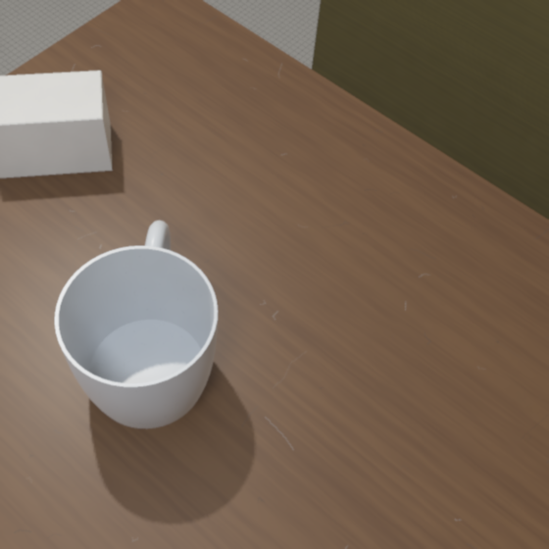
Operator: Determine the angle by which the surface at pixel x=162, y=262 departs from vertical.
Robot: Roughly 1°.
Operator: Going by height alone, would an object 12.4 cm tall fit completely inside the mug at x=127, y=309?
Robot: Nope.
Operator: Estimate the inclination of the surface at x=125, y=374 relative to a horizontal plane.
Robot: Roughly 0°.
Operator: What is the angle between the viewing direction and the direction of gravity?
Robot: Roughly 32°.
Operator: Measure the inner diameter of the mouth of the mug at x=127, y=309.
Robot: Roughly 7.8 cm.
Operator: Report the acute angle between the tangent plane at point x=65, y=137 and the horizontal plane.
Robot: Roughly 90°.
